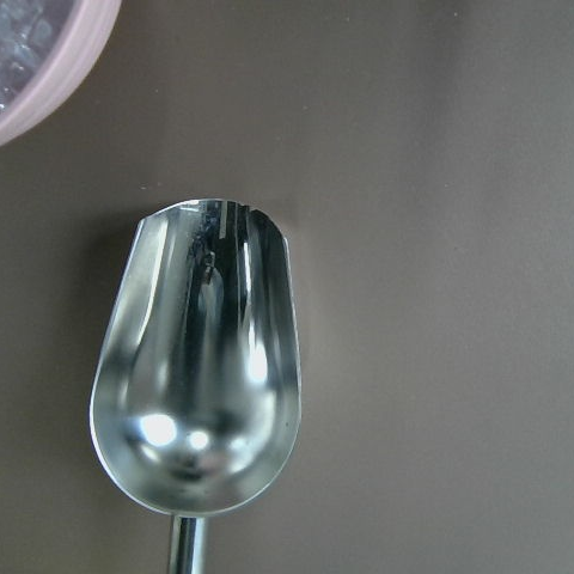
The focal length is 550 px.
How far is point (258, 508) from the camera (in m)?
0.315
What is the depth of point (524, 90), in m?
0.269
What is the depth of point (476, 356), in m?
0.298
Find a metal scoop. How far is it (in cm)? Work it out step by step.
Location: (194, 405)
Endpoints: (93, 386), (299, 386)
Apparent size = 299 − 93 = 206 px
True size ≈ 9.6 cm
Depth = focal length × true size ÷ apparent size = 550 × 9.6 ÷ 206 = 25.6 cm
